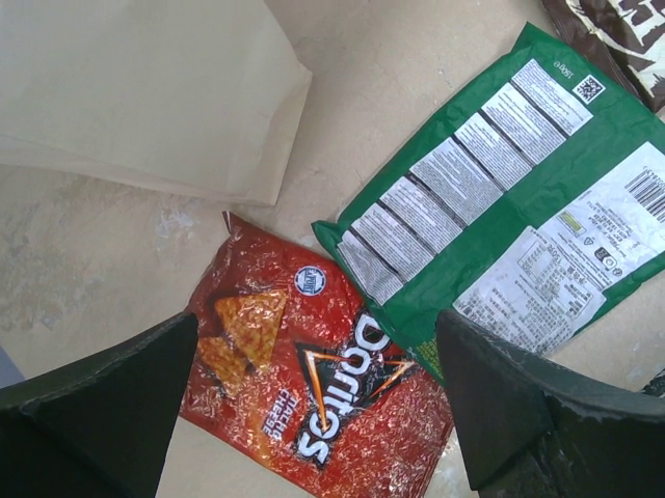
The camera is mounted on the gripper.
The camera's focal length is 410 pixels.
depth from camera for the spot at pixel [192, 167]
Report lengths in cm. 22.0 cm
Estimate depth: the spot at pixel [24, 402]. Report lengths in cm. 7.0 cm
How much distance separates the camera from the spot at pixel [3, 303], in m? 0.397 m
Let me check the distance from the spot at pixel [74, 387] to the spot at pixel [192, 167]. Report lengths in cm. 16.1 cm
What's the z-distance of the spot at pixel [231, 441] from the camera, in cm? 32.2 cm
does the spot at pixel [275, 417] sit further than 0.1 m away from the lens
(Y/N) Y
